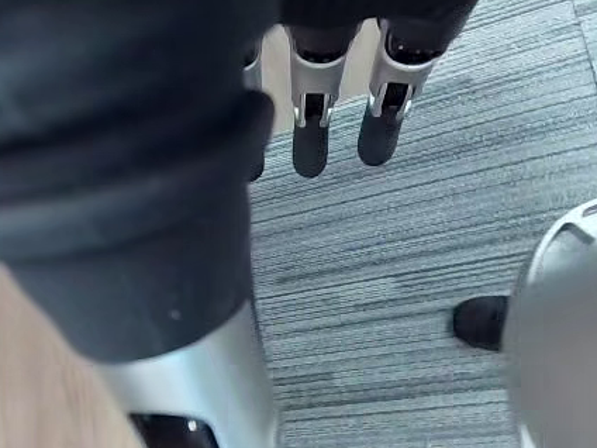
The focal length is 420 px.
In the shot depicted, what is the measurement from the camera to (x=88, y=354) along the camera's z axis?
6.4 cm

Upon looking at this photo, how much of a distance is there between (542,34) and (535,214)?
0.235 m

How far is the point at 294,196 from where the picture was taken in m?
0.646

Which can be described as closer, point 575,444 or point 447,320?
point 575,444

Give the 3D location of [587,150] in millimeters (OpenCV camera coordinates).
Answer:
(349, -87, 566)

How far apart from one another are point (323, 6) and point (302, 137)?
0.123 meters

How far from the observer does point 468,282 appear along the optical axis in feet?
1.858

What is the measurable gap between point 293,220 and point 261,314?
148 mm

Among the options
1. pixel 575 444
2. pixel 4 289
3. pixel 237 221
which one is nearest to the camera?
pixel 237 221

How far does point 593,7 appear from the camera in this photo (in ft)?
1.964

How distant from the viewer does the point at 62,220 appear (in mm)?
46

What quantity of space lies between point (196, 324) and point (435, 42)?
0.107 meters

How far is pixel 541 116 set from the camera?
1.926 feet

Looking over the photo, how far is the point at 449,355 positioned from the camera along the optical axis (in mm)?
551

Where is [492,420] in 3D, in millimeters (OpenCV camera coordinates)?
(235, 241, 524)

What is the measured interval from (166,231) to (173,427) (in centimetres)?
3.7

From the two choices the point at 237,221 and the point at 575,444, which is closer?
the point at 237,221

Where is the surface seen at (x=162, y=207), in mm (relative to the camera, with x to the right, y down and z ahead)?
(-16, -2, 51)

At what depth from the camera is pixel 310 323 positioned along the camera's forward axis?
601 millimetres

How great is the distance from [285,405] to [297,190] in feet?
1.020

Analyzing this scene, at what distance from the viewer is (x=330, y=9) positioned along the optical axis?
0.076 m

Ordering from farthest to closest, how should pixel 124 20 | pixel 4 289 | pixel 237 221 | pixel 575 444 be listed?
pixel 4 289 → pixel 575 444 → pixel 237 221 → pixel 124 20
